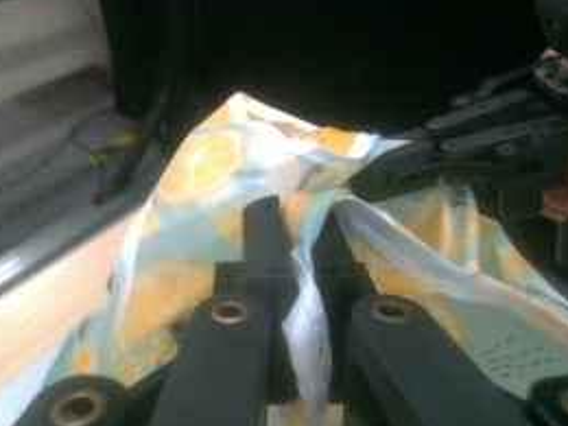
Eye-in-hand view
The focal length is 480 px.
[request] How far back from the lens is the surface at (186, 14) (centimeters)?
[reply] Estimated at 123.9 centimeters.
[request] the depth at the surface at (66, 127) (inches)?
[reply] About 68.8 inches from the camera.
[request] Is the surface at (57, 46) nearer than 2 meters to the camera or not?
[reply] yes
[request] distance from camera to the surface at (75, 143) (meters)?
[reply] Roughly 1.695 meters.
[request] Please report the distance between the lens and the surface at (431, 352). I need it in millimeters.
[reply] 64 millimeters.
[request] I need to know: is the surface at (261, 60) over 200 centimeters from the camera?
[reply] no
